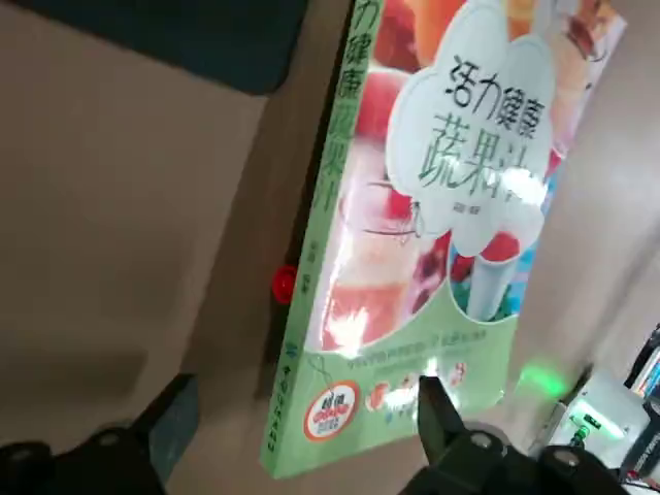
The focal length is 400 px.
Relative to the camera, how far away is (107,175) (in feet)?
0.36

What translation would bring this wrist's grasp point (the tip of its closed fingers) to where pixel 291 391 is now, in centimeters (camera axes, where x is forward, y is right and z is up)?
(0.0, -0.8, -0.3)

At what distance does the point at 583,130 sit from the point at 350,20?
0.23m

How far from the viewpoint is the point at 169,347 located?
0.15 meters

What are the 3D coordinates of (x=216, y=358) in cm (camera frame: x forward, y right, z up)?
(16.4, -4.8, -4.3)

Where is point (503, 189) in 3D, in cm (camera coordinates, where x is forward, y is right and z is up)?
(20.9, 9.0, 3.4)

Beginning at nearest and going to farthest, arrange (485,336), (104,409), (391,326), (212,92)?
(212,92) → (104,409) → (391,326) → (485,336)

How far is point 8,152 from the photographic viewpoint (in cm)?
9.6

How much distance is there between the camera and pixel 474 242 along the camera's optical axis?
0.680ft

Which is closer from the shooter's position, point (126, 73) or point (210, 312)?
point (126, 73)

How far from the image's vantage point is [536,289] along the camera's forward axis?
14.75 inches

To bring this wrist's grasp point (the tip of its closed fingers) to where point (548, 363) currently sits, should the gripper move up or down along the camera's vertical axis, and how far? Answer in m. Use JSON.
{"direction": "down", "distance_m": 0.097}

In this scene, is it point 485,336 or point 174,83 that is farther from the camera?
point 485,336

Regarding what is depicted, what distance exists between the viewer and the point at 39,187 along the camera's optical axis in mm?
102

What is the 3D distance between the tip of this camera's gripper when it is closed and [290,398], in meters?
0.01

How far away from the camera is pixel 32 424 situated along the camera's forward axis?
12.8 centimetres

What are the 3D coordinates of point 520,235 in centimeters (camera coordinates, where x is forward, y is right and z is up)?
(23.6, 11.1, 1.0)

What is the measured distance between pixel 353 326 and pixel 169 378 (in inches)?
2.95

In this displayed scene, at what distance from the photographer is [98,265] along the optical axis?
0.12 meters

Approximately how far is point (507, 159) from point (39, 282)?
0.20 metres

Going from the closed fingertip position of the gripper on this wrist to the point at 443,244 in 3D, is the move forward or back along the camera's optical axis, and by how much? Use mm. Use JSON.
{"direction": "forward", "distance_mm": 34}

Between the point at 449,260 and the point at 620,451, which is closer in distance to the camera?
the point at 449,260

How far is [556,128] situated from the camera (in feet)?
0.73

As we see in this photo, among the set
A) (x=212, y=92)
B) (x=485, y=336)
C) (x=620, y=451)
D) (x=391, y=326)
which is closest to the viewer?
(x=212, y=92)

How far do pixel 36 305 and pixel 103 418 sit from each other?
0.05 m

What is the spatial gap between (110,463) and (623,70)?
377mm

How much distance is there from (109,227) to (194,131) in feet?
0.12
